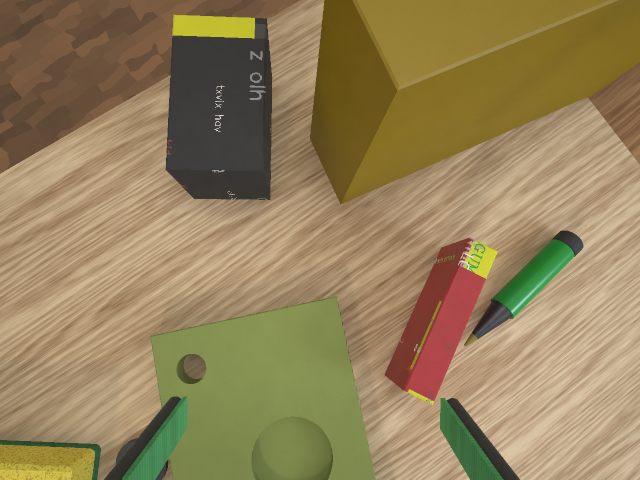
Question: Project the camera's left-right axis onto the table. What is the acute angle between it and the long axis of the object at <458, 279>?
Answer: 64°.

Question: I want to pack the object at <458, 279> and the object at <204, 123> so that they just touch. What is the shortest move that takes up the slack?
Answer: 10.5 cm.

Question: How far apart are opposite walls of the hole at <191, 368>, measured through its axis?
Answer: 1.6 cm.

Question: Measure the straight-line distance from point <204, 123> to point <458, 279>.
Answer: 14.4 cm.

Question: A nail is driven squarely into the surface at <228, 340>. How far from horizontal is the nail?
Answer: 90°.

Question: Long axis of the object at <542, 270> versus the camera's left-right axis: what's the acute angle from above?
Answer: 42°.

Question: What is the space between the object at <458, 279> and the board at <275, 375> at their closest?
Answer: 1.9 cm.

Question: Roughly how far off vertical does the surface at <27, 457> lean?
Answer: 0°.

